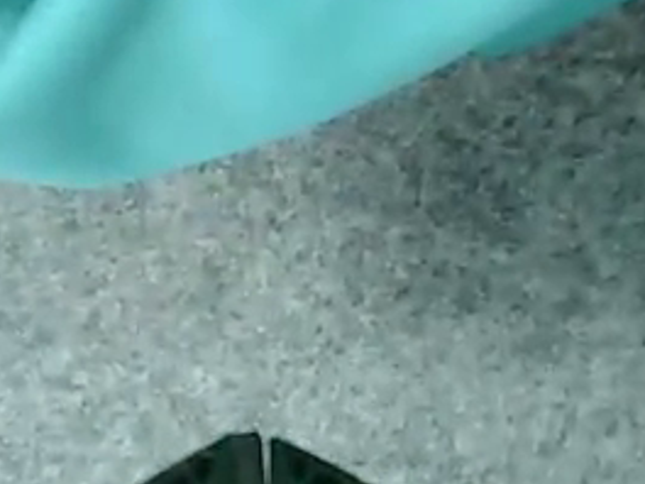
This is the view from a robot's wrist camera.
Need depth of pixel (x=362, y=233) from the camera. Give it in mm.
164 mm.

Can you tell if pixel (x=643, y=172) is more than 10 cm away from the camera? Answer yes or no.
Yes.

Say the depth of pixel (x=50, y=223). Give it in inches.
6.6 in.

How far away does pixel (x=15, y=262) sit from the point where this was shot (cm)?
17.0 cm.

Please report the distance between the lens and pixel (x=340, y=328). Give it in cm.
16.7 cm.

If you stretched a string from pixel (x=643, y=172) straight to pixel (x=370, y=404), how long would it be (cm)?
5.3 cm.

